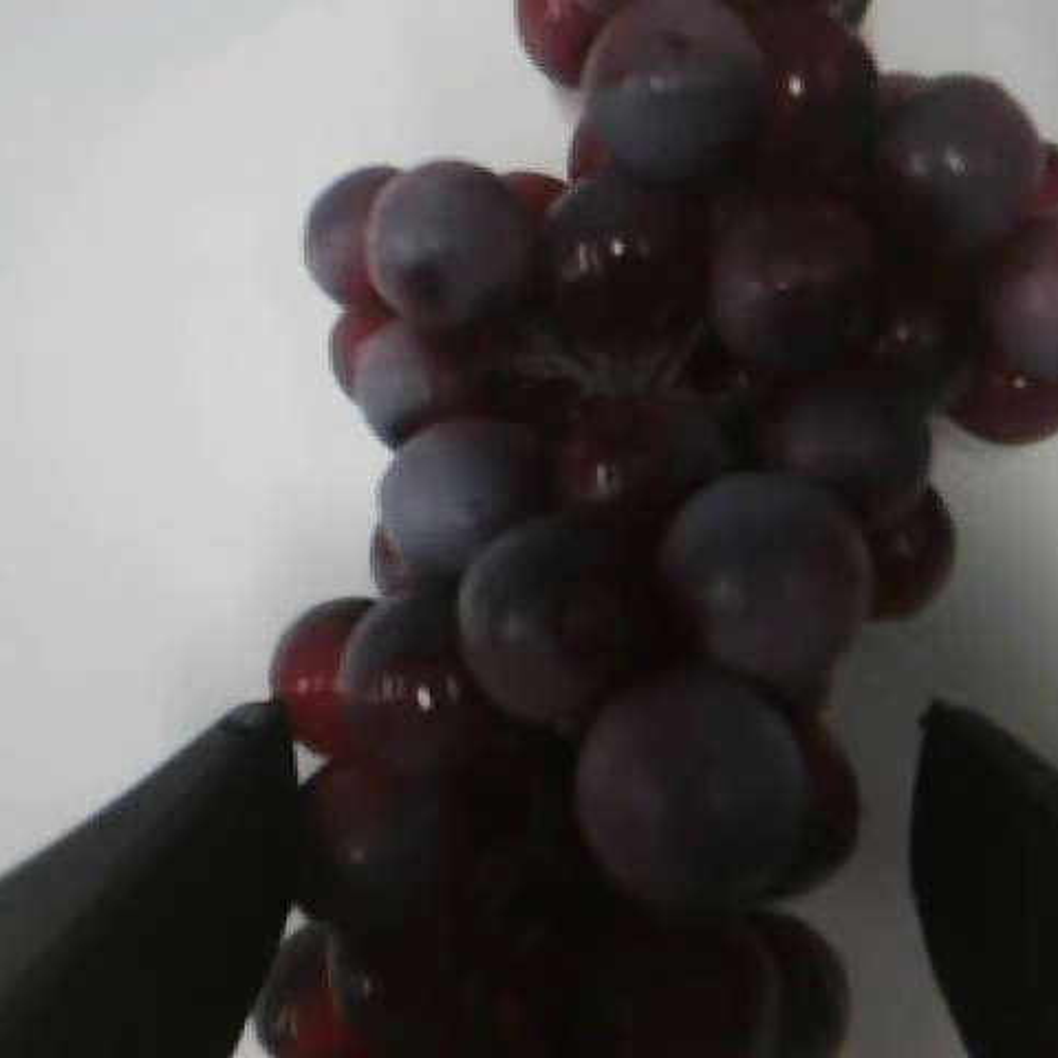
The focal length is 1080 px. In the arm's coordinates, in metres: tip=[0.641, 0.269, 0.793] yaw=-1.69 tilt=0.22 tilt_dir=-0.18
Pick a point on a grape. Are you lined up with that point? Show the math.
Grape: at (737, 329)
Where the gripper would land: (606, 790)
Offset right in the picture ≈ 0.012 m
Offset up in the picture ≈ 0.051 m
Picture right, in the arm's axes = (cos(yaw), sin(yaw)) = (cos(-1.69), sin(-1.69)) = (-0.119, -0.993)
Picture up, in the arm's axes = (-sin(yaw), cos(yaw)) = (0.993, -0.119)
Move = offset right · picture right + offset up · picture up = 0.012 · (-0.119, -0.993) + 0.051 · (0.993, -0.119) = (0.049, -0.018) m
New position = tip + move = (0.641, 0.269) + (0.049, -0.018) = (0.690, 0.251) m
Distance to move = √(0.049² + (-0.018)²) = 0.052 m
Lined up (within 0.02 m)? 0.052 ≥ 0.02, so no
